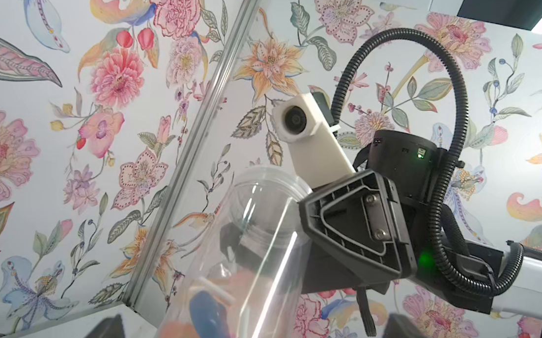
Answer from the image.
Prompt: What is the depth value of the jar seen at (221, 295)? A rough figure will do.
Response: 6 in

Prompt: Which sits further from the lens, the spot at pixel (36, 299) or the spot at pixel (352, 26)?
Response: The spot at pixel (352, 26)

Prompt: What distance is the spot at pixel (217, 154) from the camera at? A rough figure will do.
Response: 37 in

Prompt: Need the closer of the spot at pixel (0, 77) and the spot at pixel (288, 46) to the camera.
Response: The spot at pixel (0, 77)

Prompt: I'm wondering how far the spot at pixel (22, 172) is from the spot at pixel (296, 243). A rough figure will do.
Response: 22 in

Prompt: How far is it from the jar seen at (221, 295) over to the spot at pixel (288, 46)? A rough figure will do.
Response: 34 in

